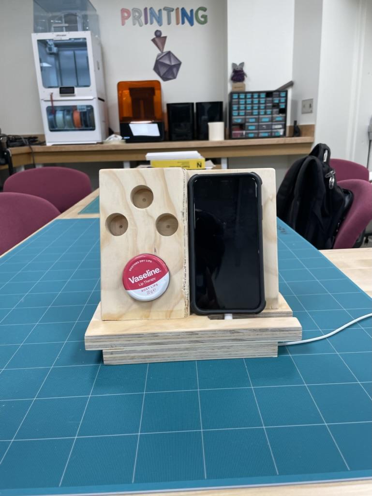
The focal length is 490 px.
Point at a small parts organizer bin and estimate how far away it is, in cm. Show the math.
Pixel: (257, 114)
Edge pixels: (230, 118), (286, 110)
Size in the image = √((286 − 230)² + (118 − 110)²) = 57 px
Real size ≈ 42.9 cm
Depth = focal length × real size / size in the image = 490 × 42.9 / 57 = 368.8 cm
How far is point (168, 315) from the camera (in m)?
1.023
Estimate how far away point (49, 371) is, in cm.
99.1
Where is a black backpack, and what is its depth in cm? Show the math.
Pixel: (313, 199)
Edge pixels: (313, 148), (318, 248)
Size in the image = √((318 − 313)² + (248 − 148)²) = 100 px
Real size ≈ 40.4 cm
Depth = focal length × real size / size in the image = 490 × 40.4 / 100 = 198.0 cm
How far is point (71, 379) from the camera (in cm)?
96.6
